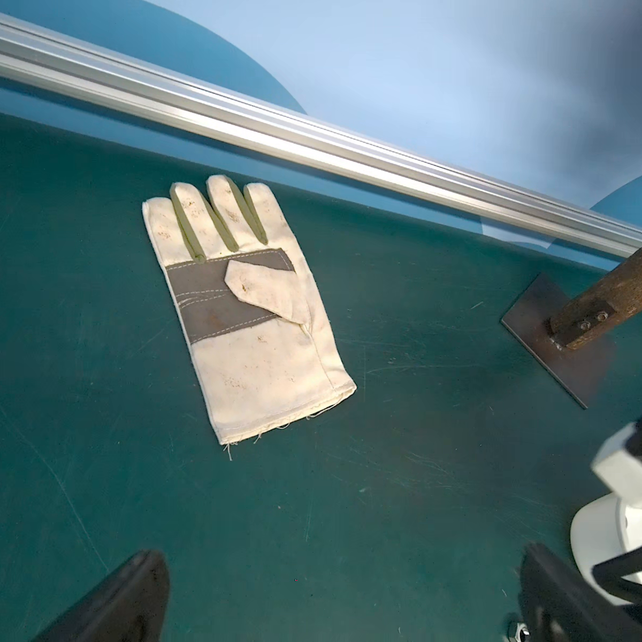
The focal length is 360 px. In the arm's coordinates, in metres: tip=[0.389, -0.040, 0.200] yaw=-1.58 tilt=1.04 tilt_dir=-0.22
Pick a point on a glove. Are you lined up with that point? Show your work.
Glove: pixel (272, 375)
Going straight down, the gripper lands at: (253, 562)
Gap right in the picture ~ -0.001 m
Gap up in the picture ~ 0.128 m
Picture right, in the arm's axes = (cos(yaw), sin(yaw)) = (cos(-1.58), sin(-1.58)) = (-0.009, -1.000)
Picture up, in the arm's axes = (-sin(yaw), cos(yaw)) = (1.000, -0.009)
Move = gap right * picture right + gap up * picture up = -0.001 * (-0.009, -1.000) + 0.128 * (1.000, -0.009) = (0.128, 0.000) m
New position = tip + move = (0.389, -0.040) + (0.128, 0.000) = (0.517, -0.040) m
Distance to move = sqrt(0.128**2 + 0.000**2) = 0.128 m
Lined up (within 0.02 m)? 0.128 >= 0.02, so no
